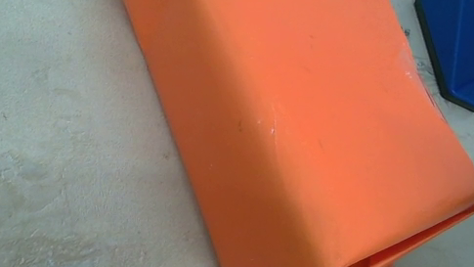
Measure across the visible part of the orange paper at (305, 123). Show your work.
Physical size ≈ 15.1 cm
Opposite edges: (190, 181), (415, 68)
Size in pixels = sqrt((415 - 190)^2 + (181 - 68)^2) = 252 px
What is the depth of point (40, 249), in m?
0.172
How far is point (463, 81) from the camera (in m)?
0.383
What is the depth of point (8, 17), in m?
0.211
